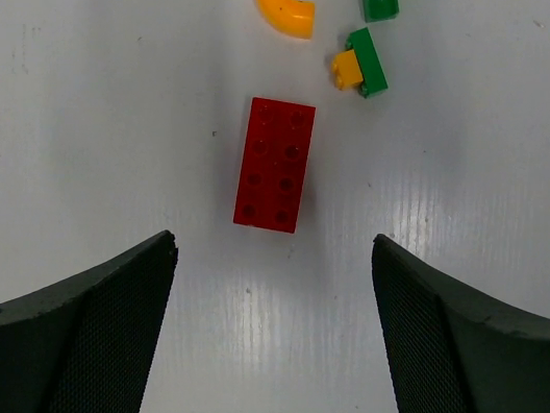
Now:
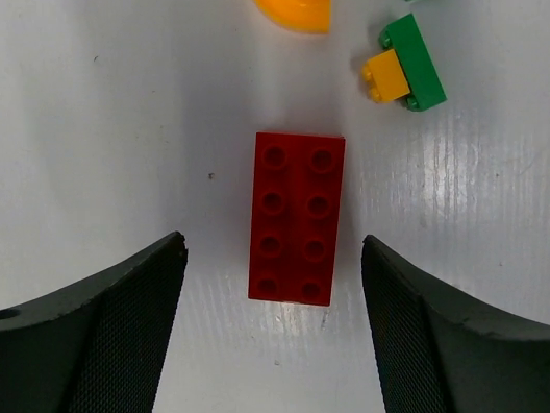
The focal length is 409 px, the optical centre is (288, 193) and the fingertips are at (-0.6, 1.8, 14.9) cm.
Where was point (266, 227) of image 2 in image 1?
[253, 166]
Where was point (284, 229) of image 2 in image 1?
[266, 168]
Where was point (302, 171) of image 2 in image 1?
[283, 127]
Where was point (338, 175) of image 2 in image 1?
[308, 132]
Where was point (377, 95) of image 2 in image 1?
[340, 81]
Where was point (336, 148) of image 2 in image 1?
[309, 113]
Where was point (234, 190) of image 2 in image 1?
[230, 145]
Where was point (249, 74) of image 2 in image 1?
[252, 61]
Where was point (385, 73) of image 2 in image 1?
[347, 65]
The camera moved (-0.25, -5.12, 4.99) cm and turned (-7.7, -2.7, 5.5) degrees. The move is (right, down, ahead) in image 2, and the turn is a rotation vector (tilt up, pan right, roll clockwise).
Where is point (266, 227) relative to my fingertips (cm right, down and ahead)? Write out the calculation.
Same point in image 1: (253, 166)
Lens distortion: small
With the camera's turn undone = (253, 166) rotated by (7.7, 2.7, -5.5) degrees = (267, 113)
Disparity in y = 113 - 227 = -114 px
Pixels from centre = 113 - 193 = -80 px
Depth = (focal length * move down - pixels from centre * move ahead) / disparity = (409 * (-5.12) - (-80) * 4.99) / (-114) = (-2094.08 - (-399.2)) / (-114) = -1694.88 / (-114) = 14.9 cm
Right of the camera = (x - centre x) * depth / focal length = (266 - 288) * 14.9 / 409 = -0.8 cm
Down from the camera = (y - centre y) * depth / focal length = (227 - 193) * 14.9 / 409 = 1.2 cm
Offset = (right, down, depth) - fingertips = (-0.8, 1.2, 14.9) - (-0.6, 1.8, 14.9) = (-0.2, -0.6, 0.0) cm
Between the fingers? yes
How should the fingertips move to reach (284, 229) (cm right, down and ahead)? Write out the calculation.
Same point in image 1: (266, 168)
Lens distortion: small
With the camera's turn undone = (266, 168) rotated by (7.7, 2.7, -5.5) degrees = (280, 114)
Disparity in y = 114 - 229 = -115 px
Pixels from centre = 114 - 193 = -79 px
Depth = (focal length * move down - pixels from centre * move ahead) / disparity = (409 * (-5.12) - (-79) * 4.99) / (-115) = (-2094.08 - (-394.21)) / (-115) = -1699.87 / (-115) = 14.8 cm
Right of the camera = (x - centre x) * depth / focal length = (284 - 288) * 14.8 / 409 = -0.1 cm
Down from the camera = (y - centre y) * depth / focal length = (229 - 193) * 14.8 / 409 = 1.3 cm
Offset = (right, down, depth) - fingertips = (-0.1, 1.3, 14.8) - (-0.6, 1.8, 14.9) = (0.5, -0.5, -0.1) cm
Between the fingers? yes
